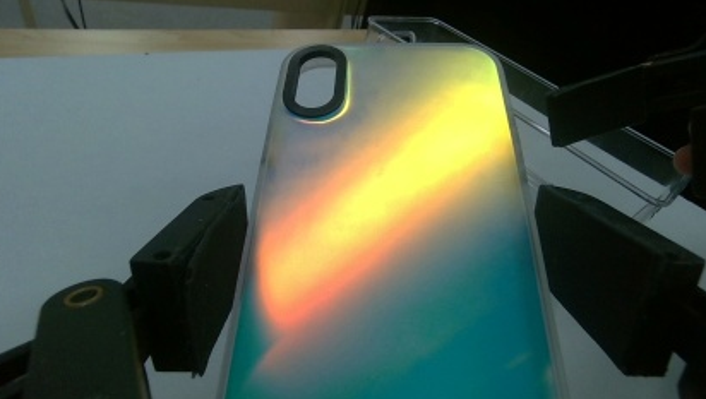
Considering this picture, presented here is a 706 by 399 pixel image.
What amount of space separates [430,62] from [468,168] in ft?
0.121

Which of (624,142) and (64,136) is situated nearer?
(64,136)

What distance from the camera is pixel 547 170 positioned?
34.7 cm

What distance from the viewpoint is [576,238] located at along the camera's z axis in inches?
3.37

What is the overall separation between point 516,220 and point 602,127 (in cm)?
11.2

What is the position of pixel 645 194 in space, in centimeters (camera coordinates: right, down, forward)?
(18.7, -0.3, 23.6)

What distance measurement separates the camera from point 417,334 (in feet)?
0.244

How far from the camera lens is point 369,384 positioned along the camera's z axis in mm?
71

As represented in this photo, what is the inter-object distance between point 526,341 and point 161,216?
0.190 metres

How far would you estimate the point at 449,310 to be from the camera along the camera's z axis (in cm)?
7.6

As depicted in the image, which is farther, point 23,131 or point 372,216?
point 23,131

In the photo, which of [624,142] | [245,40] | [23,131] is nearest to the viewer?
[23,131]

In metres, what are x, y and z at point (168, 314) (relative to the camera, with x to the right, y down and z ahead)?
(-0.033, 0.021, 0.067)

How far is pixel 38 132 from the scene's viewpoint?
0.223 meters

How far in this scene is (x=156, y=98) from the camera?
0.922 ft

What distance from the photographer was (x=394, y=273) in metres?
0.078

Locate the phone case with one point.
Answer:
[391,245]

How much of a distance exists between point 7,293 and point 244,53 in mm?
292
